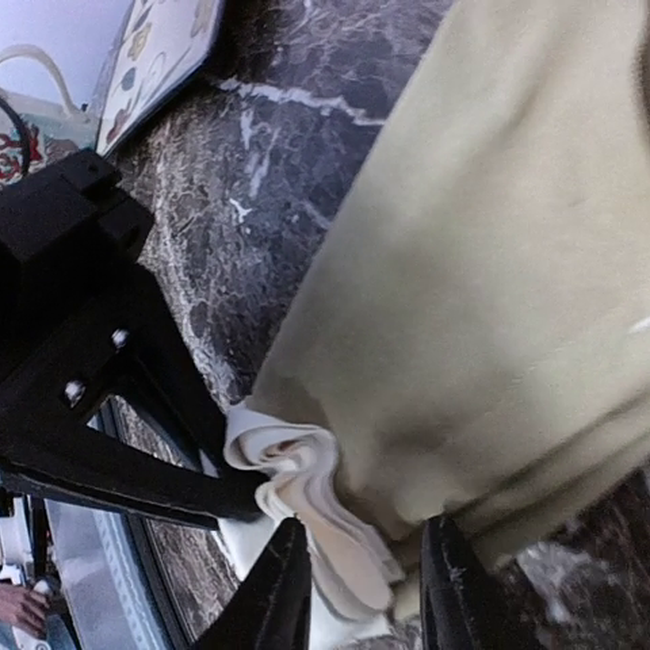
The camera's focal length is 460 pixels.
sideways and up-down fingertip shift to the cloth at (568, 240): 1.5 inches right / 2.6 inches up.
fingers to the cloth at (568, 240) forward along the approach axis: 0.6 inches.
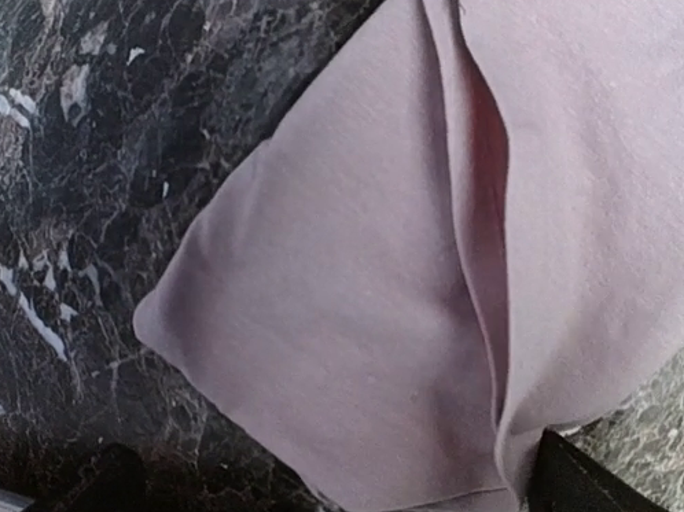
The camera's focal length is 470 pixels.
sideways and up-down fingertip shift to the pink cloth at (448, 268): 0.8 inches right / 1.7 inches up.
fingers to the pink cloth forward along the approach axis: 0.6 inches.
